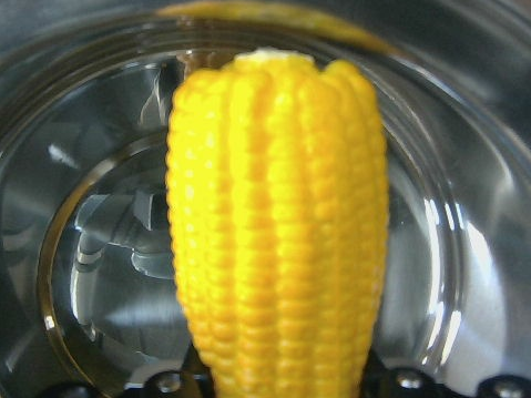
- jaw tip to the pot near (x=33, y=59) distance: 107mm.
